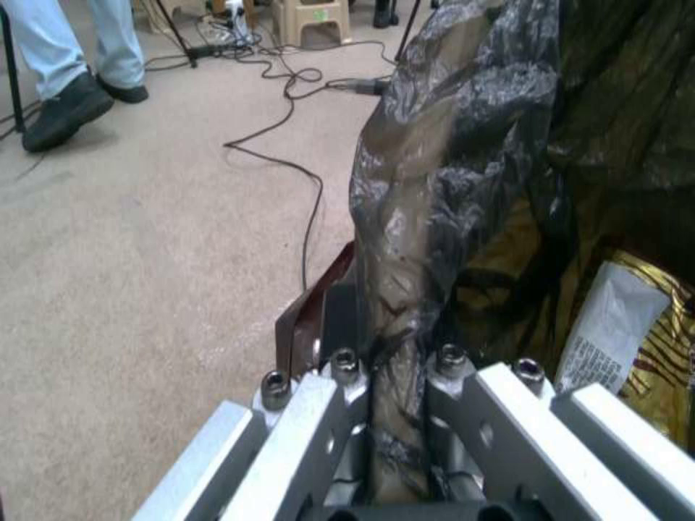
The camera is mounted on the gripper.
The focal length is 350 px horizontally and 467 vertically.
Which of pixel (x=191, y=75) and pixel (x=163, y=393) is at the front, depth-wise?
pixel (x=163, y=393)
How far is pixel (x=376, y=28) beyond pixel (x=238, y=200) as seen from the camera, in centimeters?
117.4 cm
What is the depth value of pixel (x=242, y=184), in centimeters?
105.6 cm
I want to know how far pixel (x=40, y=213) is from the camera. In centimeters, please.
95.5 cm
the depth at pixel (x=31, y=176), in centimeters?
107.5 cm
